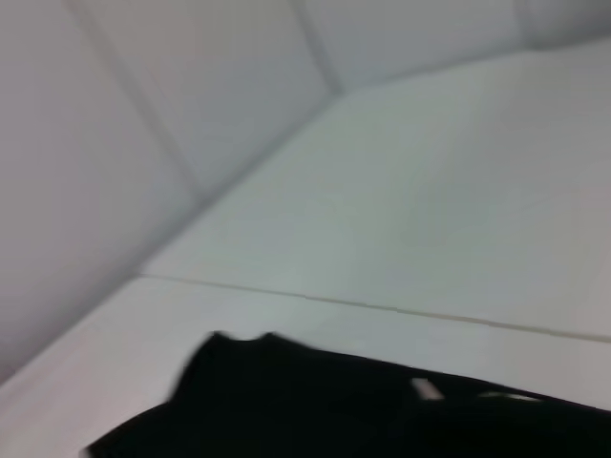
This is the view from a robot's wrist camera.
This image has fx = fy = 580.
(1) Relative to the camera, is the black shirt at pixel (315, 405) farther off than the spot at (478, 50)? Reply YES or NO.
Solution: NO
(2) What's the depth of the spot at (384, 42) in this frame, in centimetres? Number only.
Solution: 105.9
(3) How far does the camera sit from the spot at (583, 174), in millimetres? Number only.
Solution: 570
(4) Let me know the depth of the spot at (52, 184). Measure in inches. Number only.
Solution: 33.1
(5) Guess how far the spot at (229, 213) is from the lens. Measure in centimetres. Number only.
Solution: 91.3
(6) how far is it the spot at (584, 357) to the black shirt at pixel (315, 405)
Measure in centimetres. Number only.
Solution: 19.8
